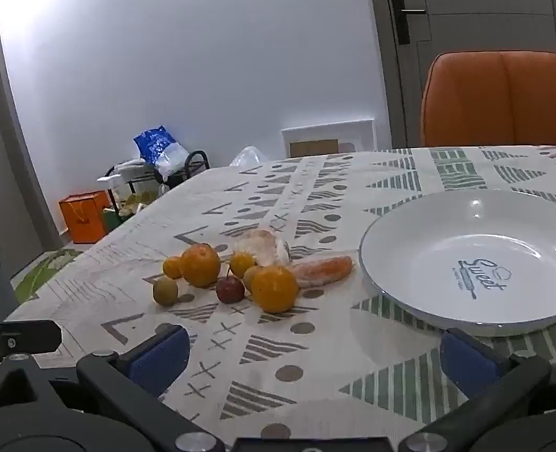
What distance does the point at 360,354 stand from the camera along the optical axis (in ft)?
0.829

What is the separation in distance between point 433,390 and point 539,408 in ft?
0.510

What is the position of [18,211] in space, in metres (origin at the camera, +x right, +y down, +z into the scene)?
(-1.908, -0.116, 2.423)

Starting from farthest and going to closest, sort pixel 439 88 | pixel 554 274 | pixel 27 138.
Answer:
pixel 27 138 > pixel 439 88 > pixel 554 274

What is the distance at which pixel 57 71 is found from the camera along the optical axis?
2219 mm

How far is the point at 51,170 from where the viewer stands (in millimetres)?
2593

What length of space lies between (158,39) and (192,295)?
1988 millimetres

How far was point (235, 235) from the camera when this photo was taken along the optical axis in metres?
0.458

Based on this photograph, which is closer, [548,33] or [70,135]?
[548,33]

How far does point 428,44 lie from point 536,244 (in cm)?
156.0

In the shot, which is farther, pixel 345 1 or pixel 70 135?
pixel 70 135

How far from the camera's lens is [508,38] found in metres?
1.392

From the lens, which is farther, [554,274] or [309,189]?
[309,189]

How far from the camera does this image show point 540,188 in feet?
1.332

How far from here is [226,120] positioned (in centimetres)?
202.6

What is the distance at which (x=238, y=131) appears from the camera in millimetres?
2028

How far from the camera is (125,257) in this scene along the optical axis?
0.478m

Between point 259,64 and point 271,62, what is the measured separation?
67mm

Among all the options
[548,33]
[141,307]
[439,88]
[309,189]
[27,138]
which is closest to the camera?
[141,307]

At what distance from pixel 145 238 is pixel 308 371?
0.341 metres

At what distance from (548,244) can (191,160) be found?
200.2cm

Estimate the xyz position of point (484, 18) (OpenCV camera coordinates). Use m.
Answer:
(0.893, -0.937, 1.395)

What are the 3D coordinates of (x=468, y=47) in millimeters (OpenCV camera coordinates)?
(836, -812, 1479)
